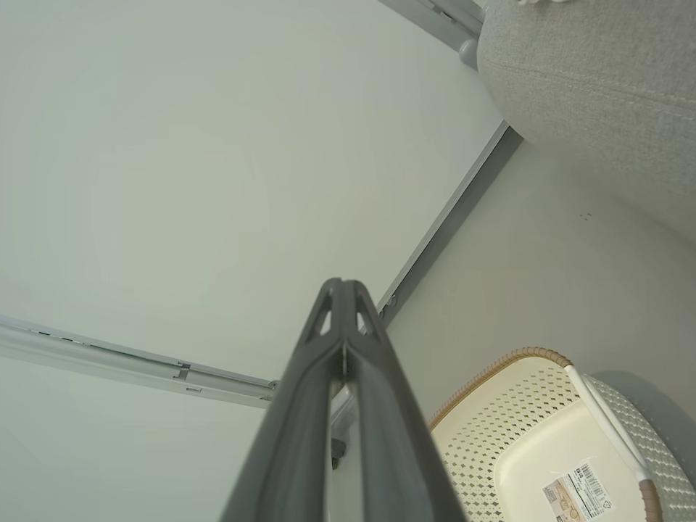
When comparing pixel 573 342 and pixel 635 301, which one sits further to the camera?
pixel 573 342

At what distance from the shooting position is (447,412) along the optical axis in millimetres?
511

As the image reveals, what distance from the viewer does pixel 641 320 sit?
460 millimetres

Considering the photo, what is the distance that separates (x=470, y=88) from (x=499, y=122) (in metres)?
0.096

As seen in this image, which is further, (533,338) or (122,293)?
(122,293)

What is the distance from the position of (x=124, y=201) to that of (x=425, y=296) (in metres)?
0.730

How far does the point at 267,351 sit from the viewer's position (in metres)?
1.007

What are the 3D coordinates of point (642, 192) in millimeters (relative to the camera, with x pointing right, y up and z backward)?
(215, 50, -264)

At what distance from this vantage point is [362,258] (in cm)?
86.6

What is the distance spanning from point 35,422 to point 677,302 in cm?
112.9

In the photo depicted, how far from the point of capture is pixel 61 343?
0.796m

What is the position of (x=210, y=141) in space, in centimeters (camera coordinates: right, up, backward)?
(-26.9, 23.3, -68.0)

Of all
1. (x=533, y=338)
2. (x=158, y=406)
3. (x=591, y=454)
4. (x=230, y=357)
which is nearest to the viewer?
(x=591, y=454)

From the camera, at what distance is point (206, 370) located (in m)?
0.975

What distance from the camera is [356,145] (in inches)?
28.13

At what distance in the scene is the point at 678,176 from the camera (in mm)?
209

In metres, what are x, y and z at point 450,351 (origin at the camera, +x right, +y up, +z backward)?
(0.217, -0.194, -0.767)

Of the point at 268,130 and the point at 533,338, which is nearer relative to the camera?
the point at 533,338

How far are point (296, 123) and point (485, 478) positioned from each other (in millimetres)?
684

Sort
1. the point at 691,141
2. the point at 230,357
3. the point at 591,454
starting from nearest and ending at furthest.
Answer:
the point at 691,141 < the point at 591,454 < the point at 230,357

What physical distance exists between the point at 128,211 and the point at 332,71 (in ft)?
1.674

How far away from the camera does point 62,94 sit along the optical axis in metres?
0.600

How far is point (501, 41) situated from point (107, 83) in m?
0.640
